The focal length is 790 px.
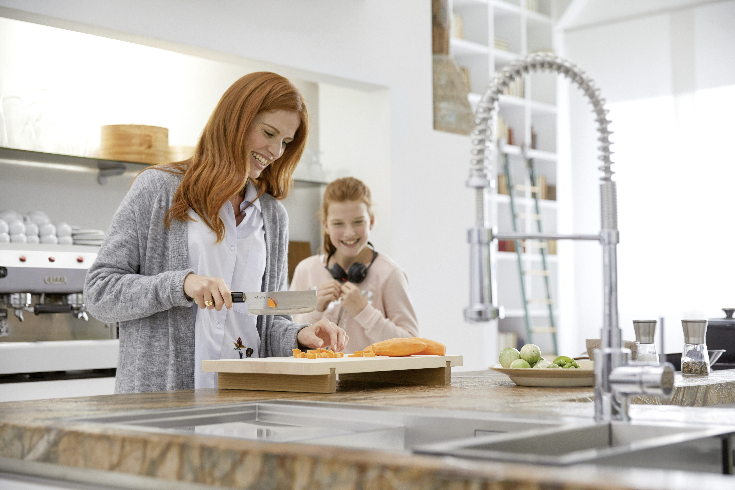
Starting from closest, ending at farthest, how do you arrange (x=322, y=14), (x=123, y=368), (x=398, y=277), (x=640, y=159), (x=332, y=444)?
(x=332, y=444) → (x=123, y=368) → (x=398, y=277) → (x=322, y=14) → (x=640, y=159)

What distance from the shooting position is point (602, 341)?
1.14 meters

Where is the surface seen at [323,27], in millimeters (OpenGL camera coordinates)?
(-231, 1139, -4137)

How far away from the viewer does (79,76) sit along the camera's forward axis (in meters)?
3.76

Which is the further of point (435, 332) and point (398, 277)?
point (435, 332)

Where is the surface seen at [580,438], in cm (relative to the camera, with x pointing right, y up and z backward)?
(28, -25, -103)

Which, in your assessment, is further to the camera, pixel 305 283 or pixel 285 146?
pixel 305 283

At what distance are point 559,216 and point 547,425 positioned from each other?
22.6 ft

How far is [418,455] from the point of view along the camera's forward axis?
0.81m

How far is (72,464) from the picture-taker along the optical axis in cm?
102

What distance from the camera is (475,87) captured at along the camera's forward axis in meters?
6.95

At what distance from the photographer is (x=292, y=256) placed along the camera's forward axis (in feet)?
14.8

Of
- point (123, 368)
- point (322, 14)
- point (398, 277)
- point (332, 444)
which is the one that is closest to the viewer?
point (332, 444)

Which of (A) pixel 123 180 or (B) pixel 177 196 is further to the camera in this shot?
(A) pixel 123 180

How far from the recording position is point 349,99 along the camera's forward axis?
4.57m

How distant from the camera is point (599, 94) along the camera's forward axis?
118 centimetres

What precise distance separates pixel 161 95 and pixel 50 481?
336 centimetres

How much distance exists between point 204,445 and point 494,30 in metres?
7.00

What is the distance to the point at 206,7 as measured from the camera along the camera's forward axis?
3629 millimetres

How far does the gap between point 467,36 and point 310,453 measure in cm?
666

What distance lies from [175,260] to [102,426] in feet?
3.21

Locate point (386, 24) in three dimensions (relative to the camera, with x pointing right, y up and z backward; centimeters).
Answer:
(11, 125, -446)

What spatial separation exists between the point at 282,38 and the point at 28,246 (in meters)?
1.59
